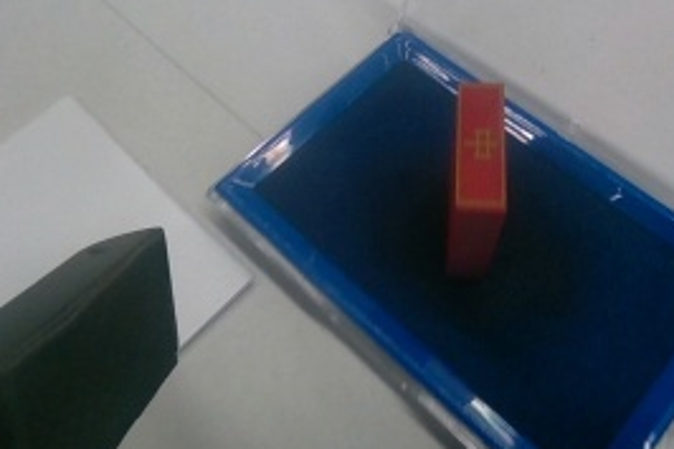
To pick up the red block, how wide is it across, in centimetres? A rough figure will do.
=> Approximately 1 cm
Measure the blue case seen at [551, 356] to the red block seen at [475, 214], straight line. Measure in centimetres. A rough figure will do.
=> Approximately 5 cm
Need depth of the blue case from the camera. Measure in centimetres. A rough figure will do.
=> Approximately 14 cm
